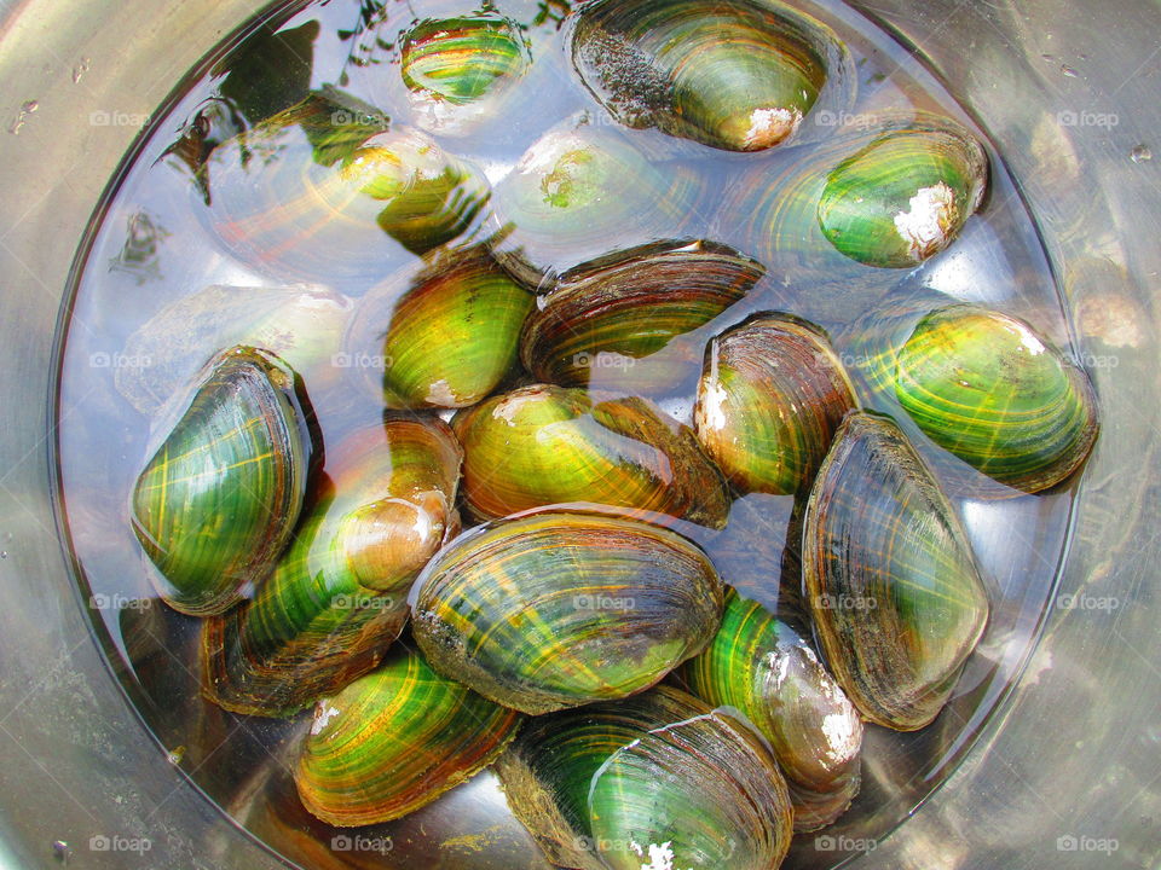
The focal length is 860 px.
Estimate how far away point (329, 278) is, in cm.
27.1
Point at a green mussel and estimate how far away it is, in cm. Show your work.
Pixel: (889, 576)
Endpoints: (860, 412), (916, 729)
Span in the image = sqrt((916 - 860)^2 + (729 - 412)^2) = 322 px
Real span ≈ 9.2 cm
Depth = focal length * real span / span in the image = 860 * 9.2 / 322 = 24.6 cm
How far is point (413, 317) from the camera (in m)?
0.258
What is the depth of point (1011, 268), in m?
0.300
